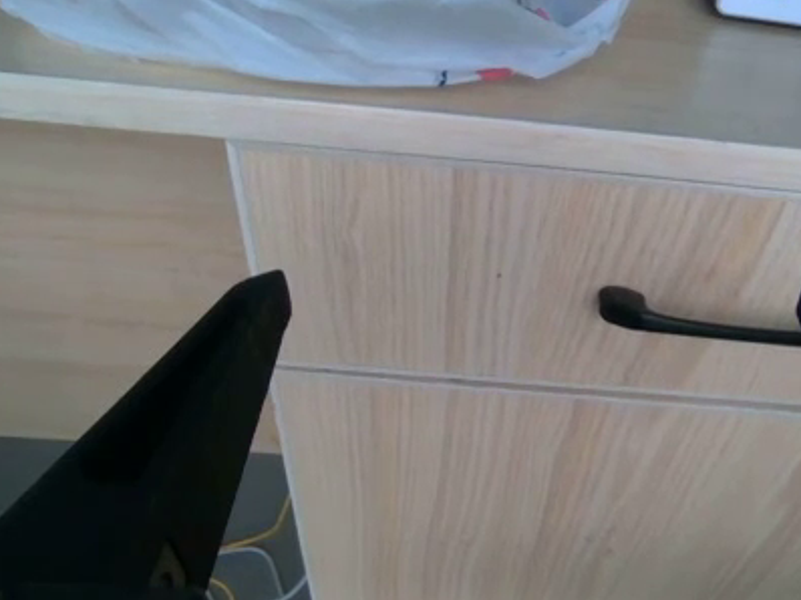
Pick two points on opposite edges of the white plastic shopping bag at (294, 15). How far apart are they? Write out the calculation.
Actual size ≈ 24.8 cm
Endpoints: (11, 15), (622, 15)
Size in pixels = 622 - 11 = 611 px
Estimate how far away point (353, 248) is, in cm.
30.5
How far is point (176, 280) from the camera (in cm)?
91.7
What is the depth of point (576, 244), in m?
0.300
